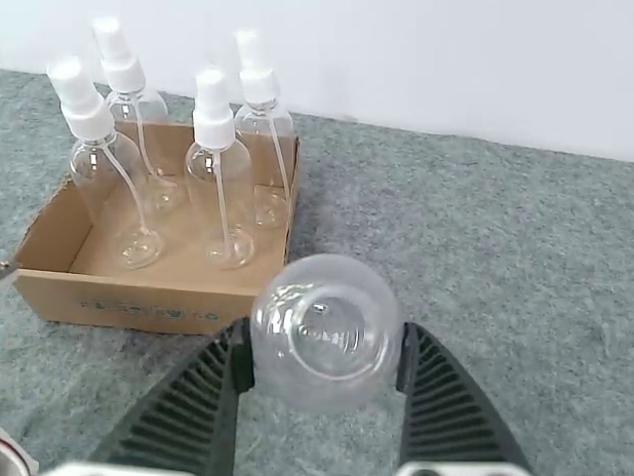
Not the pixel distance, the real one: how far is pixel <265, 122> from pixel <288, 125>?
~1.8 cm
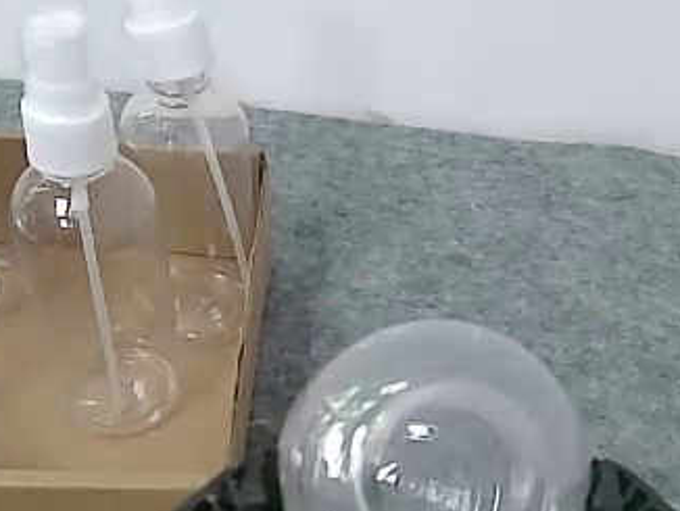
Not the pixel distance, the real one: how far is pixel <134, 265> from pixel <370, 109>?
~20.6 cm
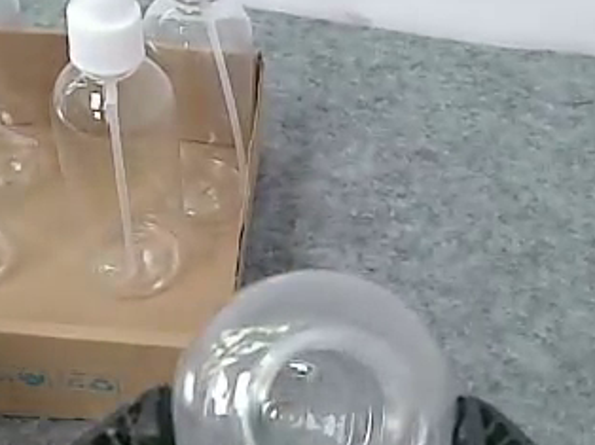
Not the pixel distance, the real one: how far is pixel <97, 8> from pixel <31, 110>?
~14.3 cm
